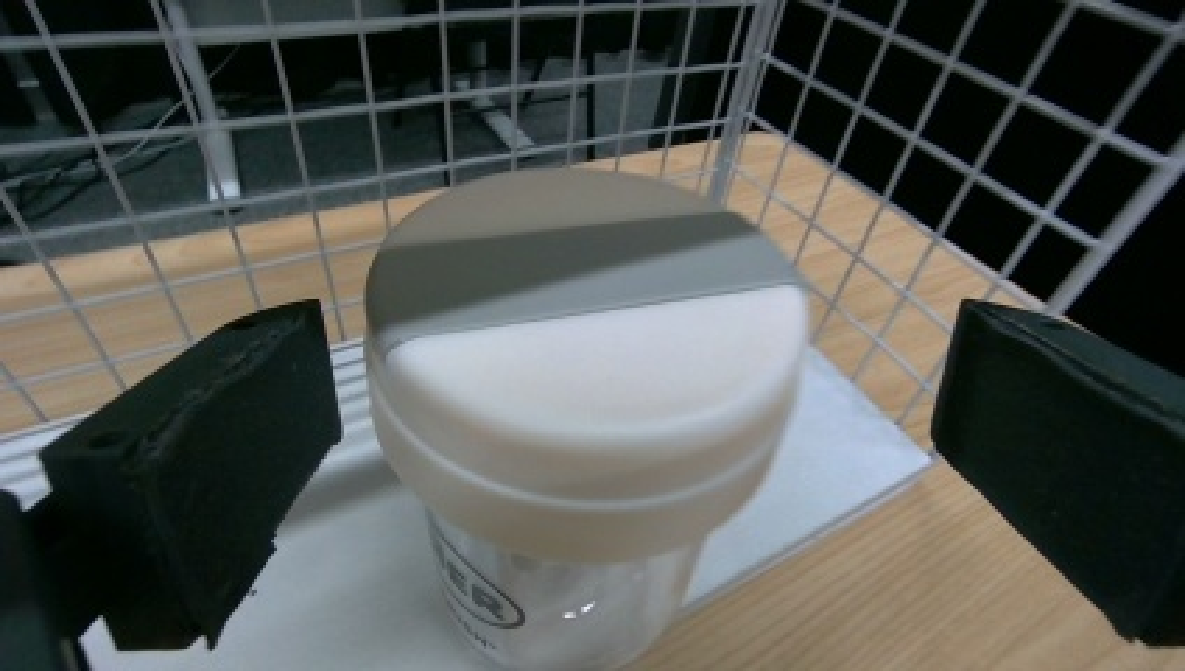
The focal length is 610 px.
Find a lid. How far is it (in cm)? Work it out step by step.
Location: (585, 303)
Edges: (370, 364), (797, 364)
Size in pixels = 797 − 370 = 427 px
Physical size ≈ 6.7 cm
Depth = focal length × physical size / size in pixels = 610 × 6.7 / 427 = 9.6 cm
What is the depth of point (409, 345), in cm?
9.0
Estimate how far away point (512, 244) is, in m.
0.109
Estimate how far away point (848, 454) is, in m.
0.231
